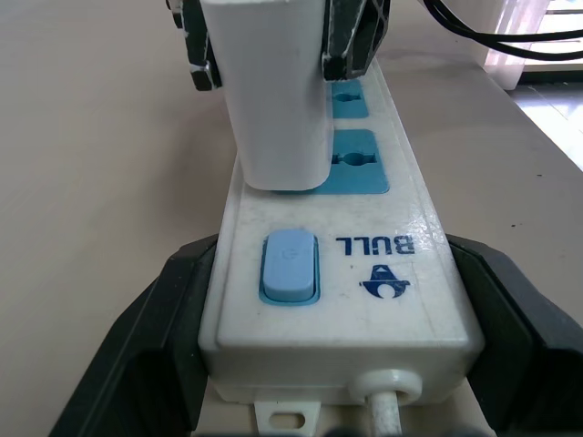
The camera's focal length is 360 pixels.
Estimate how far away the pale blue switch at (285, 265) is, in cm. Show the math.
Actual size ≈ 1.1 cm
Endpoints: (263, 265), (314, 265)
Apparent size = 314 − 263 = 51 px
Depth = focal length × actual size / apparent size = 360 × 1.1 / 51 = 7.8 cm
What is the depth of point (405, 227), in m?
0.090
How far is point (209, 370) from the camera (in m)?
0.075
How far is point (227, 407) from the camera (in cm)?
9.2
